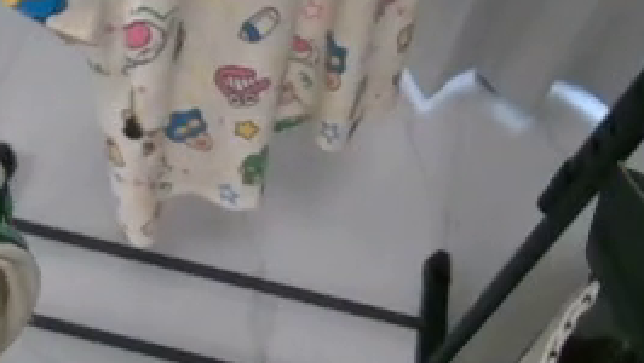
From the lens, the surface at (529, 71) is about 1.43 meters away.
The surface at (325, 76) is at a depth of 0.74 meters.
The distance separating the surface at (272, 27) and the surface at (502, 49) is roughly 0.90 meters.
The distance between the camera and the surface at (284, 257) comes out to 1.22 meters.
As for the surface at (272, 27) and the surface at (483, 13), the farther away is the surface at (483, 13).
